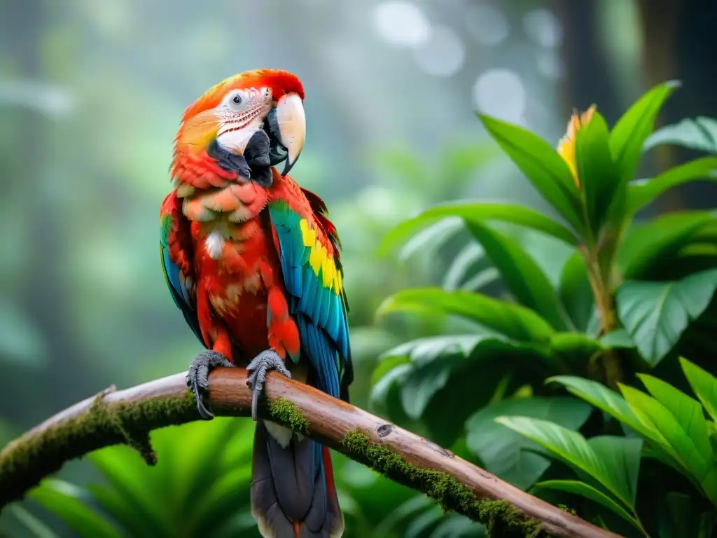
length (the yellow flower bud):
92 millimeters
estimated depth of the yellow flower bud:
961 millimeters
